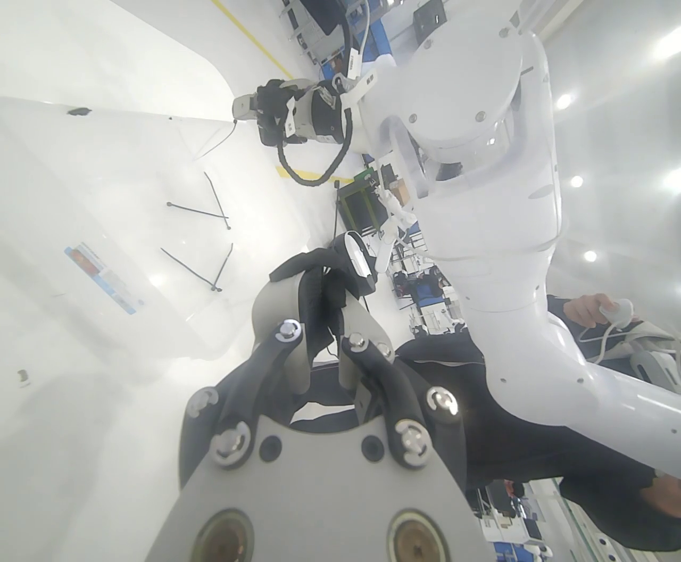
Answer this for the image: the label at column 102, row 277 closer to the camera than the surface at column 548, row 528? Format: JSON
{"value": true}

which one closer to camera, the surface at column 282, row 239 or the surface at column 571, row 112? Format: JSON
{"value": "surface at column 282, row 239"}

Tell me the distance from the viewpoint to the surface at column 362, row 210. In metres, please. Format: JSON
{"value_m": 3.26}

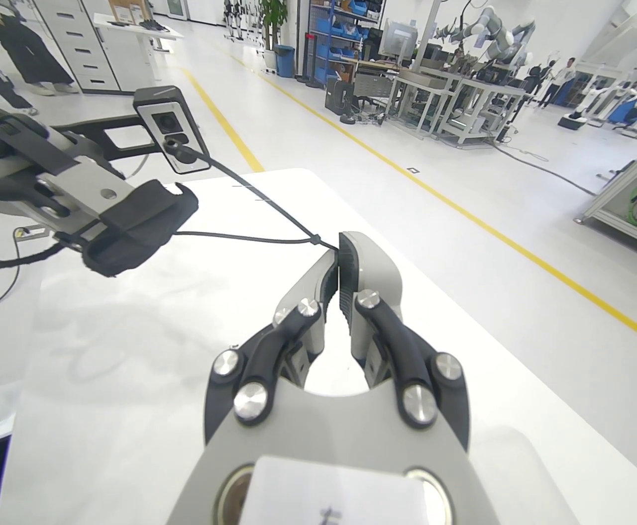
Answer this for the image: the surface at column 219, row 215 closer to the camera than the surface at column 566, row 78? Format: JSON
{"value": true}

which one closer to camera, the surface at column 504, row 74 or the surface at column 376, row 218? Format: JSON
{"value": "surface at column 376, row 218"}

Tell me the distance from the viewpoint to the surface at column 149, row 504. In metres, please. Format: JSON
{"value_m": 0.21}

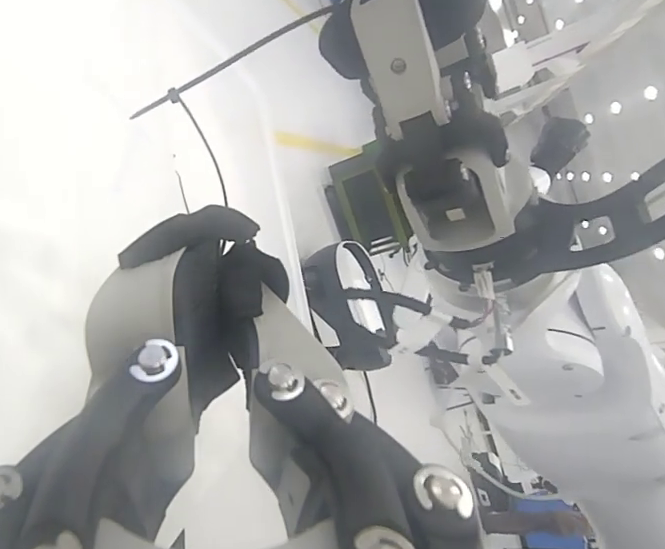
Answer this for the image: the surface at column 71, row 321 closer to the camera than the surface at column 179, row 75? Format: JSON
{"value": true}

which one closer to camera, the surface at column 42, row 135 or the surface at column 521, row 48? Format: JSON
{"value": "surface at column 42, row 135"}

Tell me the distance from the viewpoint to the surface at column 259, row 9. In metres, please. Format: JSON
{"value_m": 3.14}

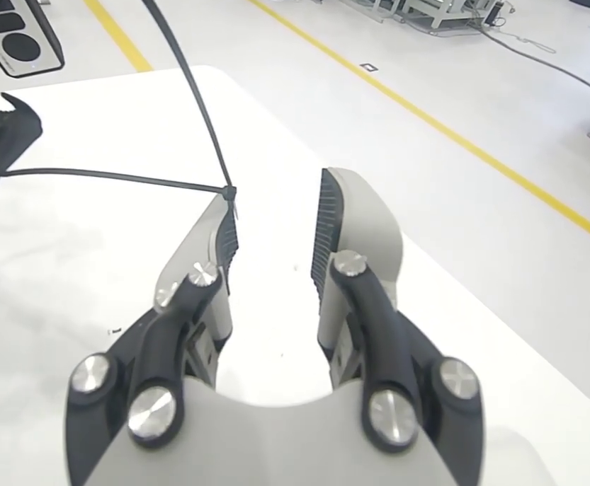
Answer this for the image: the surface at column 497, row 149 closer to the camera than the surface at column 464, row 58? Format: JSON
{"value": true}

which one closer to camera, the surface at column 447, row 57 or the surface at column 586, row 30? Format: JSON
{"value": "surface at column 447, row 57"}

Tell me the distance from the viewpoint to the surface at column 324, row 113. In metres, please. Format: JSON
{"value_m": 1.87}

